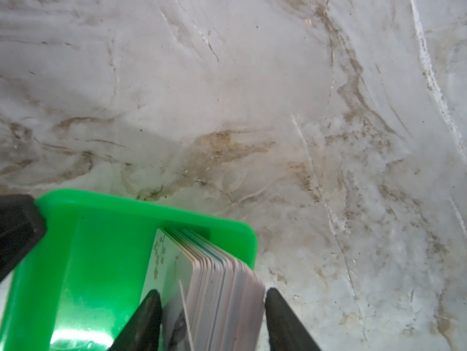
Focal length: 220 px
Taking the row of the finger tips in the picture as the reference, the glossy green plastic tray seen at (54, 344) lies below it.
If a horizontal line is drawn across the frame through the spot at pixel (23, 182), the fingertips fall below it.
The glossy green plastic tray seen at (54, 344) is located 0.09 meters from the end effector's fingertips.
